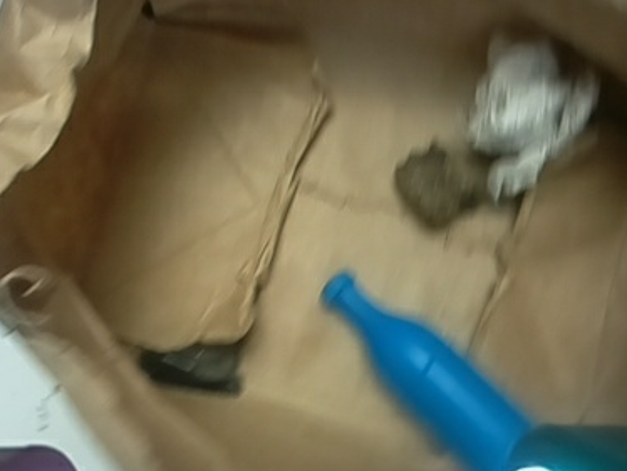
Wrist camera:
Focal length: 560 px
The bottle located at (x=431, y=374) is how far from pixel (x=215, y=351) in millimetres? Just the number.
97
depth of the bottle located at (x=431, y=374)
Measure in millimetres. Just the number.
224
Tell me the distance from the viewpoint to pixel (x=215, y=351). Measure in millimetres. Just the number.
249
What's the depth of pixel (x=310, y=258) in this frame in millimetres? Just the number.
261
